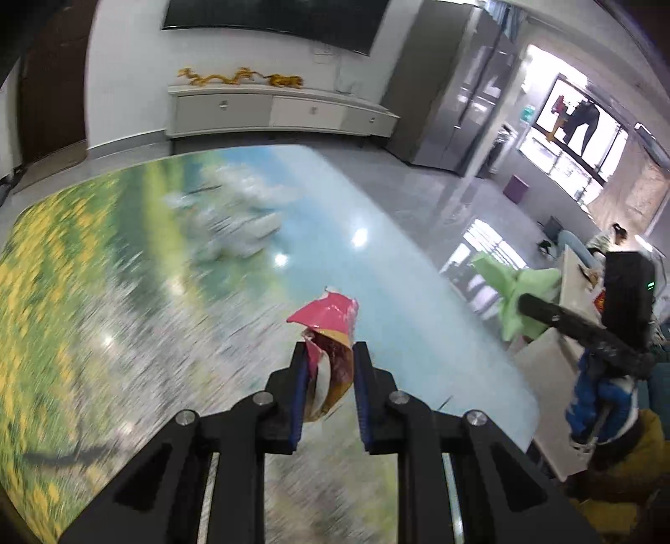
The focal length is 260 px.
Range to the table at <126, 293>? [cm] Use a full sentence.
In this image, the depth of the table at <126, 293> is roughly 17.1 cm.
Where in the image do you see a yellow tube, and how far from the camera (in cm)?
I don't see a yellow tube.
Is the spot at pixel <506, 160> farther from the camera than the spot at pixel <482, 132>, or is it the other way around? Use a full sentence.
Of the spot at pixel <506, 160> and the spot at pixel <482, 132>, the camera is farther from the spot at pixel <506, 160>.
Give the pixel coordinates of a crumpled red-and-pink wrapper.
<329, 347>
